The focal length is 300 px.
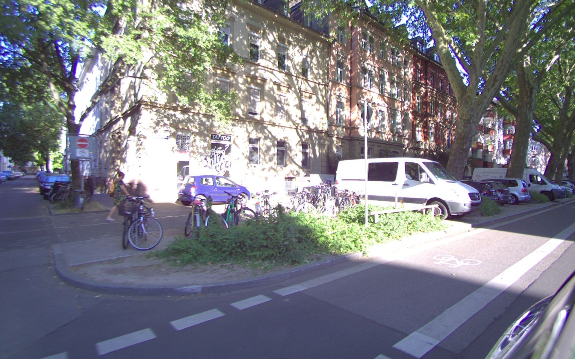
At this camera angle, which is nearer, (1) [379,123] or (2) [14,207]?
(2) [14,207]

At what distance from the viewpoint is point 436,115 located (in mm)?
37209

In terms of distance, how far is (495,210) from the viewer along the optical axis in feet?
42.4

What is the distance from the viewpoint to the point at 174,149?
16.6 m

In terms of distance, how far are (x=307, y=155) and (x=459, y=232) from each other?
1538 centimetres

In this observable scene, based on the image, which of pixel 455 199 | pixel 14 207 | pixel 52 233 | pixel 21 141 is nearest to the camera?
pixel 52 233

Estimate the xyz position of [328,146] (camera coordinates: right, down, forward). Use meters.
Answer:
(3.74, -2.39, 24.75)

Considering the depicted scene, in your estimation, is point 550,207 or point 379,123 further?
point 379,123

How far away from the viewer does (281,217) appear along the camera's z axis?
642 cm

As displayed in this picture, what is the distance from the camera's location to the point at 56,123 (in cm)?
4296

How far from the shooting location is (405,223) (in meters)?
7.61

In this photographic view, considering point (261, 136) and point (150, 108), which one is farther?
point (261, 136)

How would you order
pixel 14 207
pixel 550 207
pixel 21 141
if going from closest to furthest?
pixel 14 207, pixel 550 207, pixel 21 141

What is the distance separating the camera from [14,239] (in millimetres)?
6979

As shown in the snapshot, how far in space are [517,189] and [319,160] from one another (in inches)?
514

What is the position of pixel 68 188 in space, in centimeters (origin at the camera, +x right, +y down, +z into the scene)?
(-1032, 55, 1426)

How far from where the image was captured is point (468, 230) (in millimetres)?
8787

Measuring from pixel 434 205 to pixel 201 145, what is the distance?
12938 mm

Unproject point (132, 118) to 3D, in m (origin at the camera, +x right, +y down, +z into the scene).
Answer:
(-8.82, -3.24, 17.32)

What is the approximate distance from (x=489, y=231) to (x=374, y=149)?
1973 centimetres

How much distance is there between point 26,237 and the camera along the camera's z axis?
23.9ft

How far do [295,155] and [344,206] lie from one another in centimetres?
1312

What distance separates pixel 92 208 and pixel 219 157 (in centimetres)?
780
